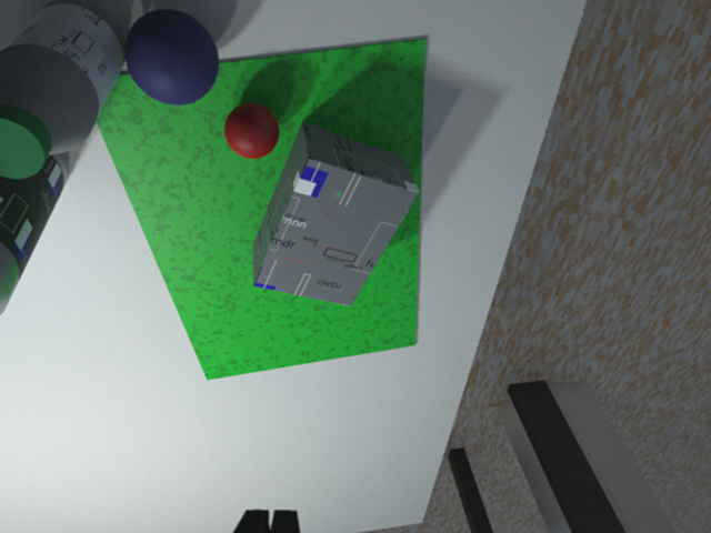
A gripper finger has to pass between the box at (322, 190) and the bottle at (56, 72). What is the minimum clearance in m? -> 0.128 metres
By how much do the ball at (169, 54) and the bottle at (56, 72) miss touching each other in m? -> 0.005 metres
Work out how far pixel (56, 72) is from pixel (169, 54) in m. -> 0.069 metres
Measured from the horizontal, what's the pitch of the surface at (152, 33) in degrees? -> 50 degrees
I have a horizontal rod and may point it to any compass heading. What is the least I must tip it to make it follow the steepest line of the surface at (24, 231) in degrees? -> 90 degrees
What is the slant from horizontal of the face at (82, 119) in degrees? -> 65 degrees
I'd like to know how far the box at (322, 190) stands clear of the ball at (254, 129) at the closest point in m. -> 0.016 metres
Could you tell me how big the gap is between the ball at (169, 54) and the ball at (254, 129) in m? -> 0.024 metres
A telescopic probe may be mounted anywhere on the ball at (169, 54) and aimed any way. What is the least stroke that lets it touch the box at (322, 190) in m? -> 0.073 metres
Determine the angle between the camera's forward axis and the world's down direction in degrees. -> 42 degrees
